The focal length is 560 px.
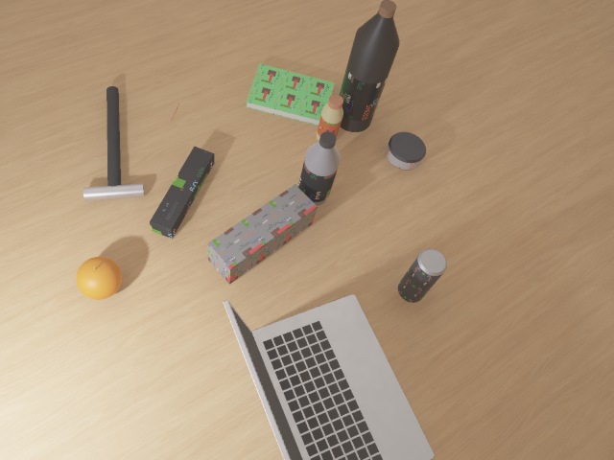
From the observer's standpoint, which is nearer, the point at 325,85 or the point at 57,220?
the point at 57,220

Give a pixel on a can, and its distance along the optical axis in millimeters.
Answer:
(422, 275), 980 millimeters

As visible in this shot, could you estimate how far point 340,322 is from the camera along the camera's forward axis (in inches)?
40.46

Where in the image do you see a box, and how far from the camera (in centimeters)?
[261,233], 103.0 centimeters

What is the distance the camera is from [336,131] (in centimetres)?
121.0

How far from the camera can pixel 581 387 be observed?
3.429 feet

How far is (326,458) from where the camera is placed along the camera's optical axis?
0.909 meters

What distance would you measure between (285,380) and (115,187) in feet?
1.617

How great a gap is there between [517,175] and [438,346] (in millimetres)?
473

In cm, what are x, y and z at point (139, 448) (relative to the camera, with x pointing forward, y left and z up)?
(88.9, 26.6, -34.8)

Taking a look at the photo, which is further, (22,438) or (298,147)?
(298,147)

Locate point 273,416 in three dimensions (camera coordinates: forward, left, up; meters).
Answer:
(0.753, 0.045, -0.251)

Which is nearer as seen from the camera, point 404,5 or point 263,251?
point 263,251

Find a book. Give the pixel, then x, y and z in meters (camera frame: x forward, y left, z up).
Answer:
(289, 94), at (1.273, 0.040, 0.309)

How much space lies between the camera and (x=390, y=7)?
101.9 centimetres

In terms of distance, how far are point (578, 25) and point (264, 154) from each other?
102.0cm

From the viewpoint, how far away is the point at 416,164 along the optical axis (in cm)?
122.2

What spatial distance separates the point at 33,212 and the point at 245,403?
0.542 meters

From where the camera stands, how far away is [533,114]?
1377 mm

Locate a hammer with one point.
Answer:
[113, 158]

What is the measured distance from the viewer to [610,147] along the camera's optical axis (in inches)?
53.54
